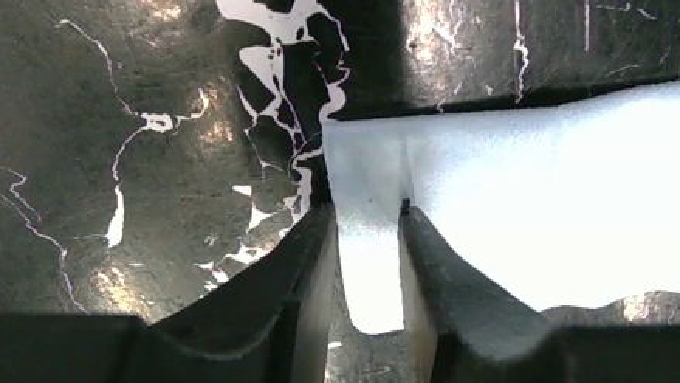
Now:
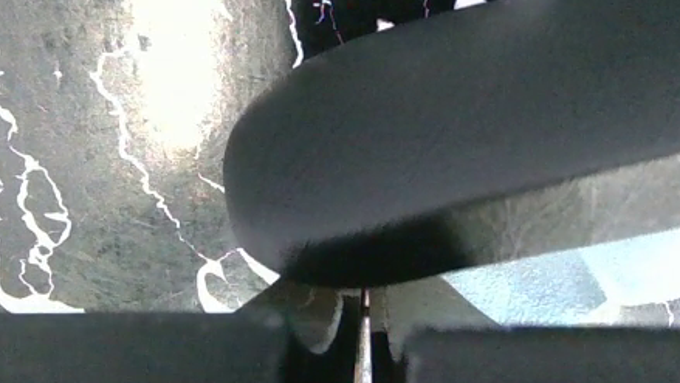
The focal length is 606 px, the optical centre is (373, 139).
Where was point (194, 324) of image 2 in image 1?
on the gripper
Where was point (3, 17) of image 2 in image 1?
out of view
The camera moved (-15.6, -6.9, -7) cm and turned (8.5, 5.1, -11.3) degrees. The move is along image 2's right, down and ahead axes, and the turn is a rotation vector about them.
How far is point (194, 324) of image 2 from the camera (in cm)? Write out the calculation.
Same point in image 1: it moves with the camera, so can't triangulate
Depth: about 3.4 cm
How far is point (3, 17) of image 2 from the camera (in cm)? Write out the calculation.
Same point in image 1: out of view, so can't triangulate
Depth: about 13.3 cm
